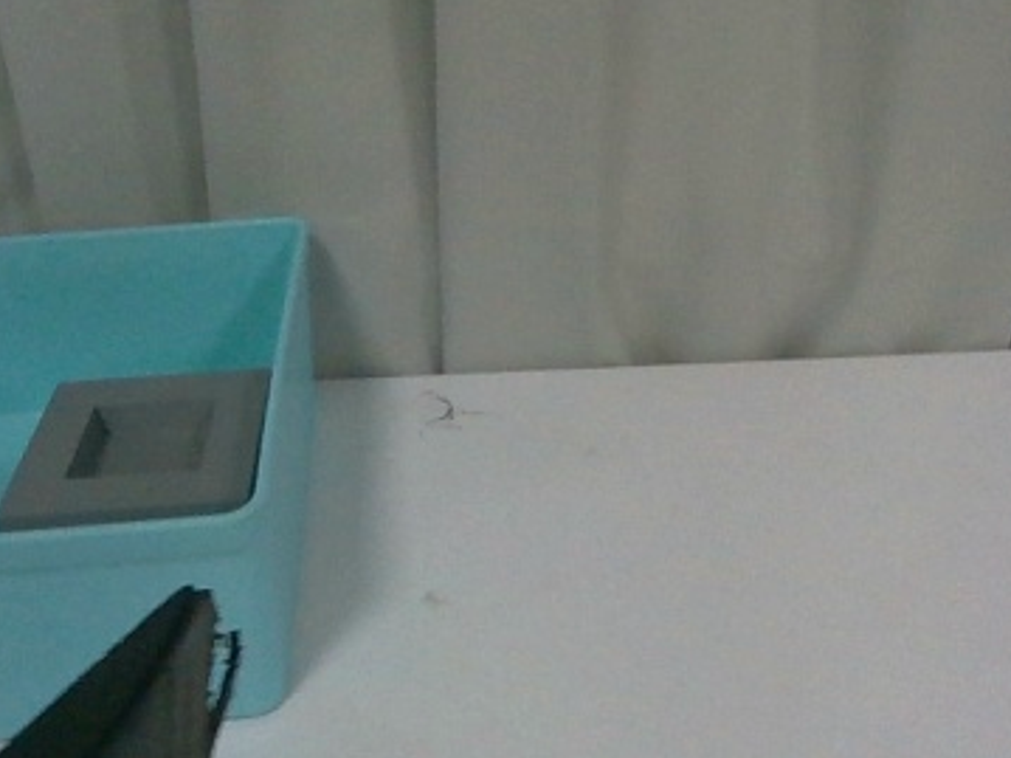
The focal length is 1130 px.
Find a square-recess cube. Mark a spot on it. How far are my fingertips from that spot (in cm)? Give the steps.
Where the fingertips would meet: at (596, 598), depth: about 10.0 cm
Square-recess cube: at (153, 446), depth: about 44.7 cm
Forward = object depth - fingertip depth = 44.7 - 10.0 = 34.7 cm
Right of the fingertips: about -15.0 cm
Down from the fingertips: about 1.8 cm
Distance = sqrt(forward^2 + right^2 + down^2) = sqrt(34.7^2 + (-15.0)^2 + 1.8^2) = 37.8 cm
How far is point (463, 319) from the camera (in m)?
0.608
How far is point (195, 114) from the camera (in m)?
0.547
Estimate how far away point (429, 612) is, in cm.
46.8
